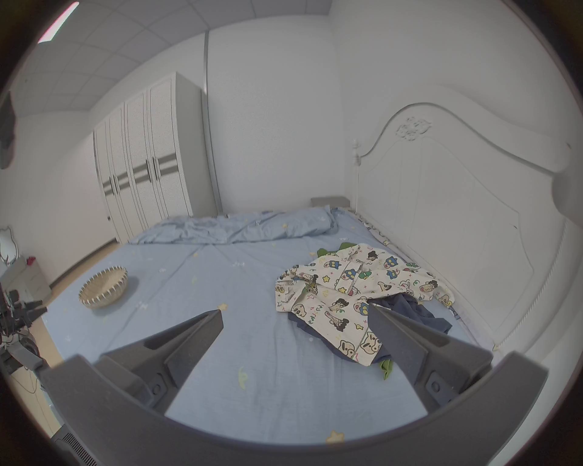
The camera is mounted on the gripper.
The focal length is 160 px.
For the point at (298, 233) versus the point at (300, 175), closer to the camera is the point at (298, 233).
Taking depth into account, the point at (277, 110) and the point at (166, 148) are forty-seven inches apart.
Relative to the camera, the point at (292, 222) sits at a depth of thirty-six inches.
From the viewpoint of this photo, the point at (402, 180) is twenty-four inches away.
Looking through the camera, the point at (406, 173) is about twenty-two inches away.
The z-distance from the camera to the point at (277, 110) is fifty-seven inches.
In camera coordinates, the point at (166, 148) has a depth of forty-five inches.
